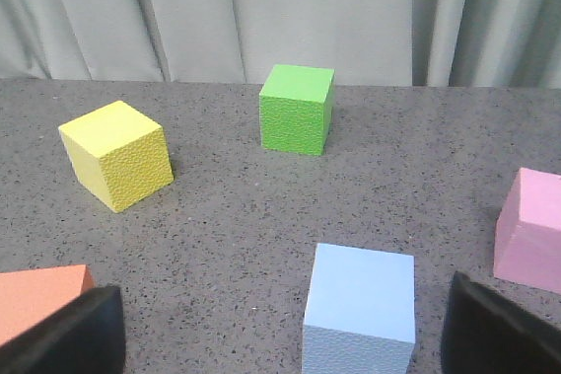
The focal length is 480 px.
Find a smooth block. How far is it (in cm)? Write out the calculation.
Position in the image: (358, 324)
Opposite edges: (306, 311), (414, 326)
Size in the image = √((414 - 306)² + (326 - 311)²) = 109 px
Actual size ≈ 5.9 cm
Distance = focal length × actual size / size in the image = 480 × 5.9 / 109 = 26.0 cm
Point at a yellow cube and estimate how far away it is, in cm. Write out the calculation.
Position in the image: (115, 146)
Opposite edges: (100, 109), (140, 200)
Size in the image = √((140 - 100)² + (200 - 109)²) = 99 px
Actual size ≈ 8.5 cm
Distance = focal length × actual size / size in the image = 480 × 8.5 / 99 = 41.2 cm
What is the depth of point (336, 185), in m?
0.439
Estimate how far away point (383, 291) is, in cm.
27.8
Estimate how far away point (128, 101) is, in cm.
54.8
